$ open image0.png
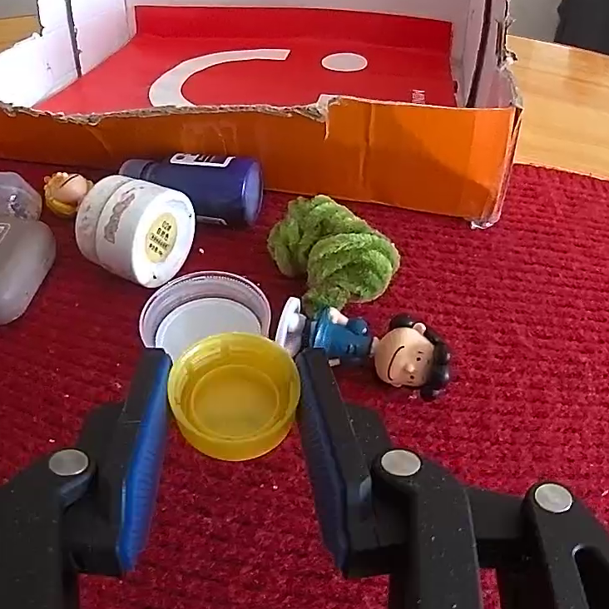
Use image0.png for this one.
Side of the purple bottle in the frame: left.
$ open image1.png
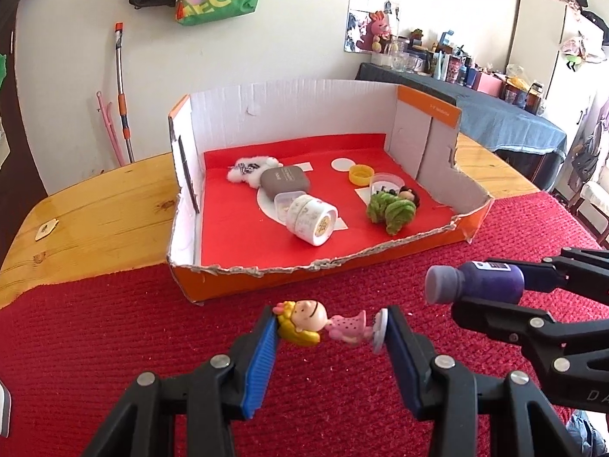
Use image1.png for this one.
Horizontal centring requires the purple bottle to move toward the left.
